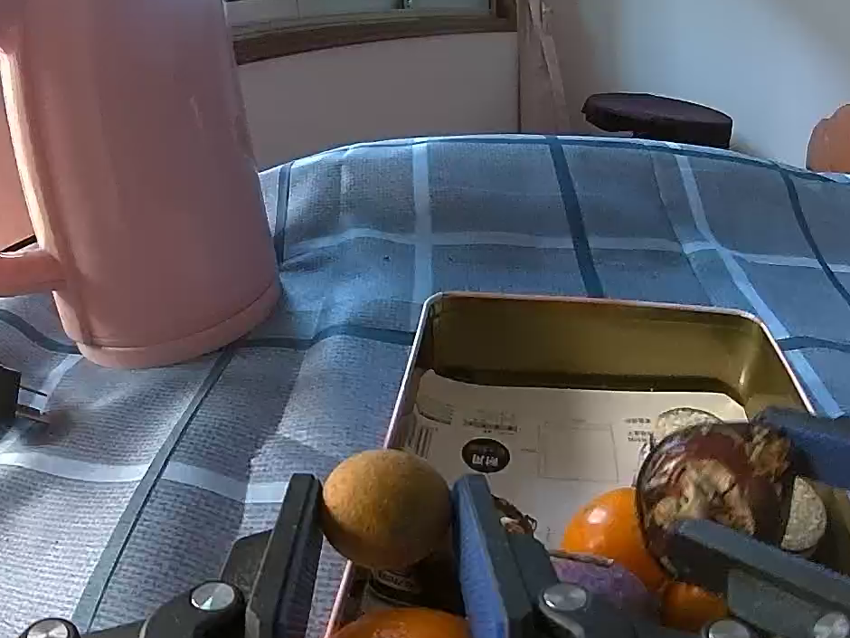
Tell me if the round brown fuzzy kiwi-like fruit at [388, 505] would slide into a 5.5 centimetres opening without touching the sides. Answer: yes
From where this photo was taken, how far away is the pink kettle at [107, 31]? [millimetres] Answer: 201 millimetres
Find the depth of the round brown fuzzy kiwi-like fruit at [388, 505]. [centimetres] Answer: 10.5 centimetres
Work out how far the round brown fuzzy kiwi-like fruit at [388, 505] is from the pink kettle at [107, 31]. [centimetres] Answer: 23.6 centimetres
